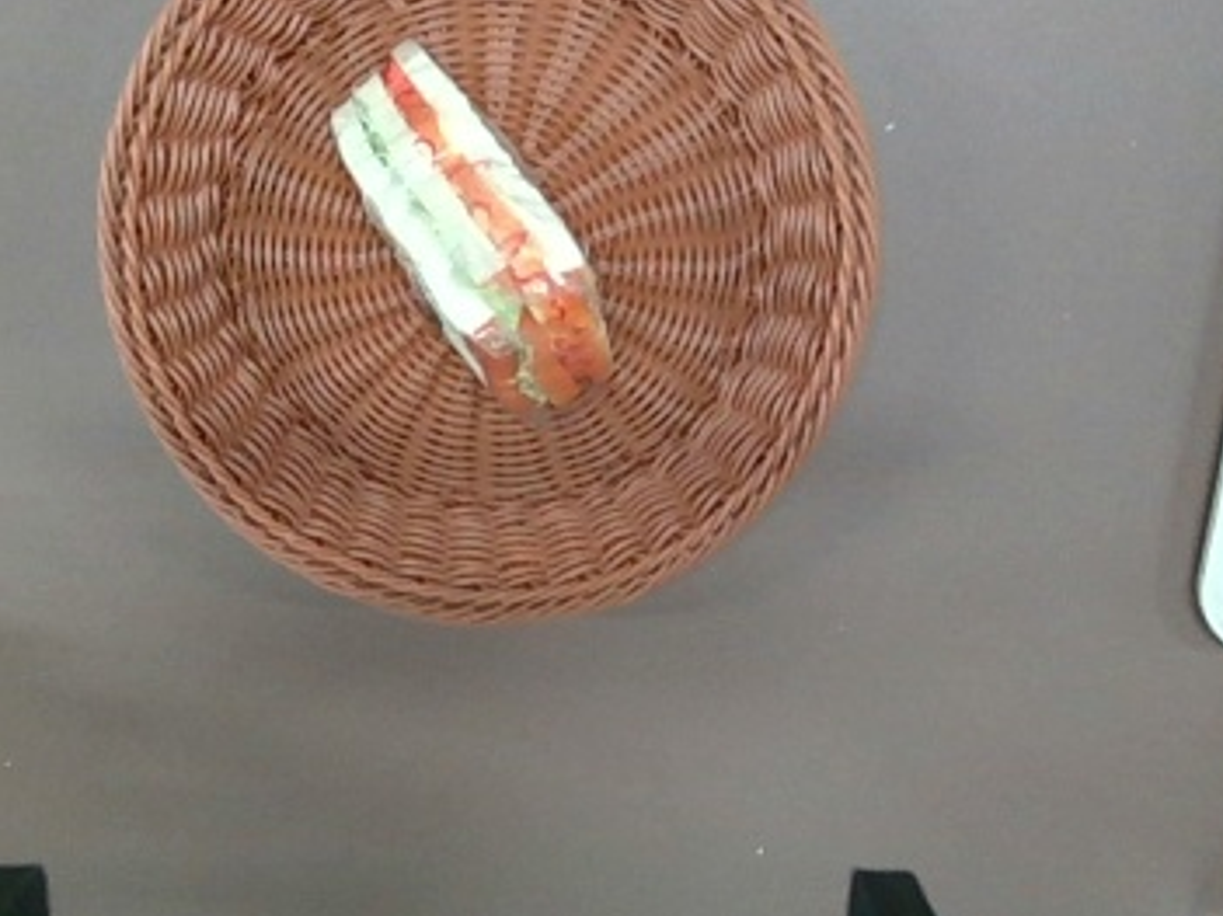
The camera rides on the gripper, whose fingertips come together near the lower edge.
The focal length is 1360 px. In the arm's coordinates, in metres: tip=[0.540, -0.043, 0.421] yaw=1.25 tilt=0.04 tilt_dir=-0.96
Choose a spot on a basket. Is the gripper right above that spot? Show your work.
Basket: at (238, 370)
Where the gripper would land: (551, 382)
Offset right in the image ≈ -0.128 m
Offset up in the image ≈ 0.010 m
Image right, in the arm's axes = (cos(yaw), sin(yaw)) = (cos(1.25), sin(1.25)) = (0.315, 0.949)
Image up, in the arm's axes = (-sin(yaw), cos(yaw)) = (-0.949, 0.315)
Move = offset right × image right + offset up × image up = -0.128 × (0.315, 0.949) + 0.010 × (-0.949, 0.315) = (-0.050, -0.118) m
New position = tip + move = (0.540, -0.043) + (-0.050, -0.118) = (0.490, -0.161) m
Length of the move = √((-0.050)² + (-0.118)²) = 0.128 m
Lined up (within 0.02 m)? 0.128 ≥ 0.02, so no
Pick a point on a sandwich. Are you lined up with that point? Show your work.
Sandwich: at (472, 231)
Where the gripper would land: (551, 382)
Offset right in the image ≈ -0.022 m
Offset up in the image ≈ 0.069 m
Image right, in the arm's axes = (cos(yaw), sin(yaw)) = (cos(1.25), sin(1.25)) = (0.315, 0.949)
Image up, in the arm's axes = (-sin(yaw), cos(yaw)) = (-0.949, 0.315)
Move = offset right × image right + offset up × image up = -0.022 × (0.315, 0.949) + 0.069 × (-0.949, 0.315) = (-0.072, 0.001) m
New position = tip + move = (0.540, -0.043) + (-0.072, 0.001) = (0.468, -0.042) m
Length of the move = √((-0.072)² + 0.001²) = 0.072 m
Lined up (within 0.02 m)? 0.072 ≥ 0.02, so no
